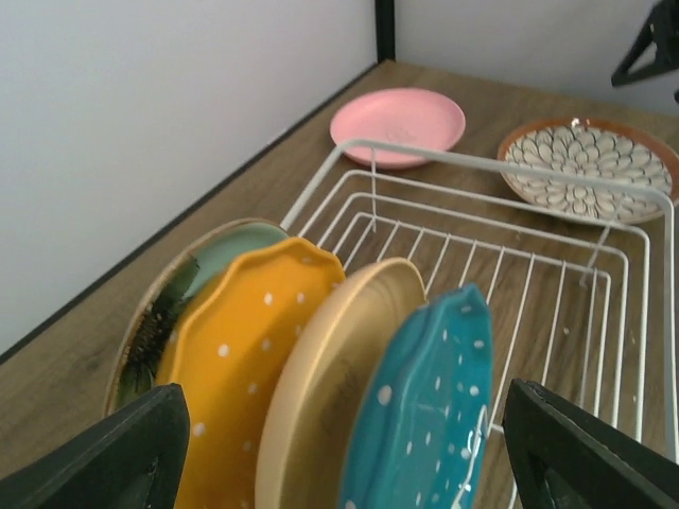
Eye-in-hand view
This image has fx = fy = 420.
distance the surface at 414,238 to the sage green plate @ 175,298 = 0.328 m.
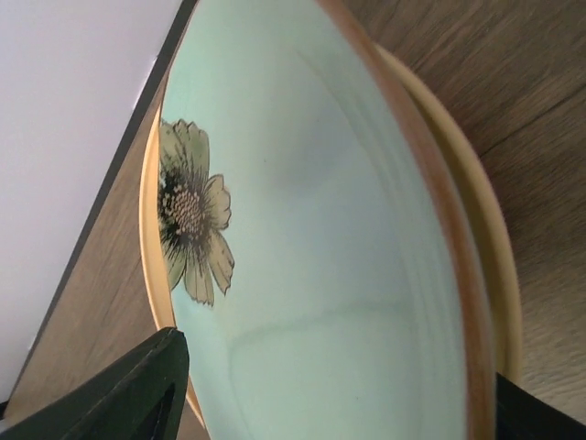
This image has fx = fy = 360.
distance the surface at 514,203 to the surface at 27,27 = 0.272 m.
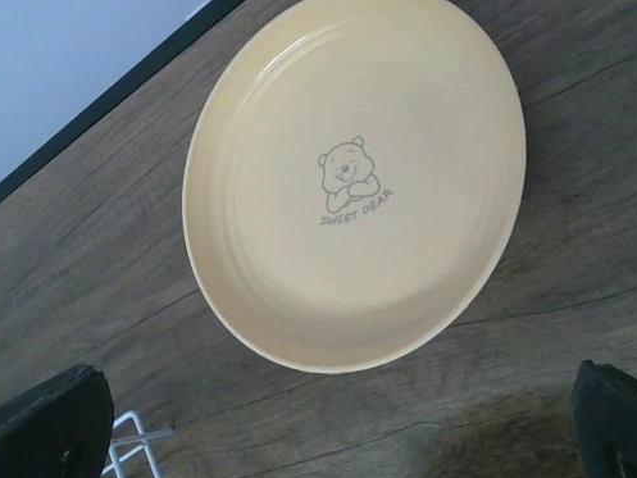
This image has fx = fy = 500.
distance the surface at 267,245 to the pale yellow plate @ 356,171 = 0.070 m.
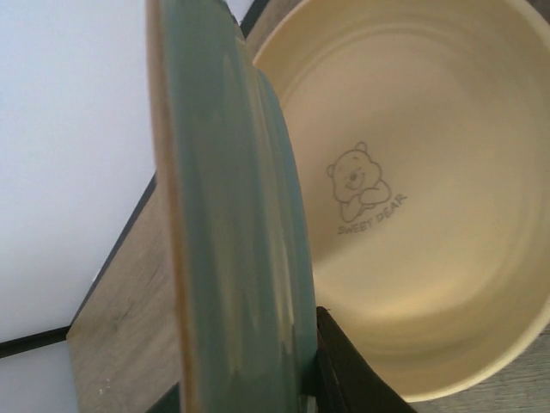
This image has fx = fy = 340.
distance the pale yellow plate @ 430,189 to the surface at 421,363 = 0.076 m.
